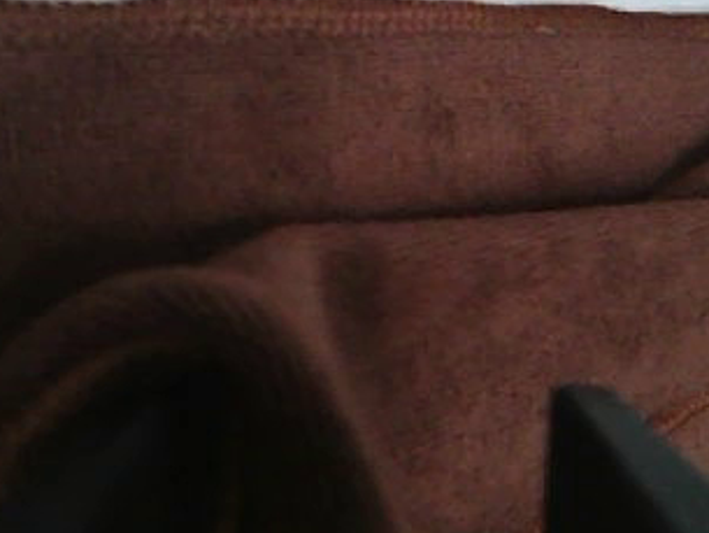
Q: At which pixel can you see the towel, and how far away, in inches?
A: x=312, y=180, 6.3 in
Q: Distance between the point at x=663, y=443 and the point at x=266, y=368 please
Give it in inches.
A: 1.5 in
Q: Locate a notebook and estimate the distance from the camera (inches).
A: No notebook in view
